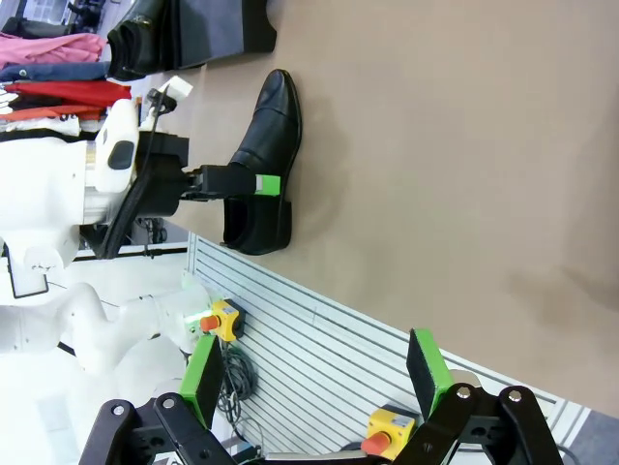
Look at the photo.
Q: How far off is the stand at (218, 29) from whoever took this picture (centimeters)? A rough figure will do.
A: roughly 50 centimeters
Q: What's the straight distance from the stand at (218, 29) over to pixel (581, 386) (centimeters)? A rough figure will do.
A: roughly 71 centimeters
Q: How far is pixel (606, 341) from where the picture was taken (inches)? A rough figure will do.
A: roughly 10 inches
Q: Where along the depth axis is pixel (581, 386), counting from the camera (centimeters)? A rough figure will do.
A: roughly 26 centimeters
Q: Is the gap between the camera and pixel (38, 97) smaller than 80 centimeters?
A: no
